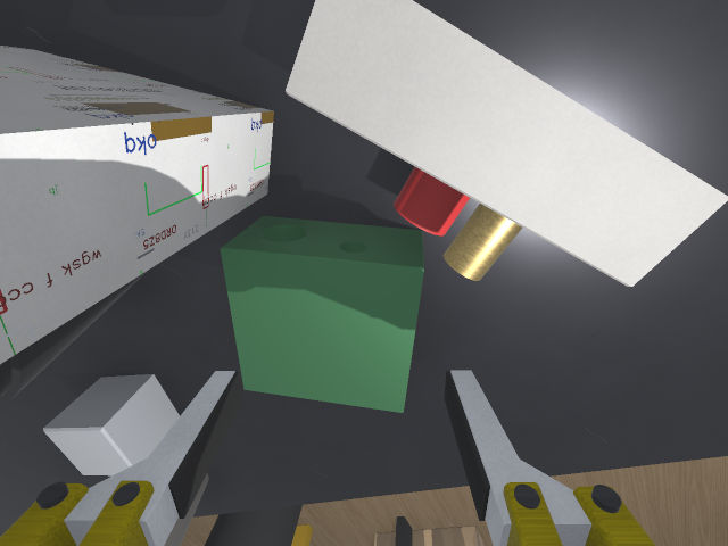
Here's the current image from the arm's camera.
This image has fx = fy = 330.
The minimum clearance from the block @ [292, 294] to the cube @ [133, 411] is 4.0 inches.
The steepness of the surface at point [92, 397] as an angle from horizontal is 90°.
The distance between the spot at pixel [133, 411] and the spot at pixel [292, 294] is 6.5 inches.
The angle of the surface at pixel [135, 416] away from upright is 0°.
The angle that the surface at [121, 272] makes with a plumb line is 0°.
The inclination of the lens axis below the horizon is 61°.
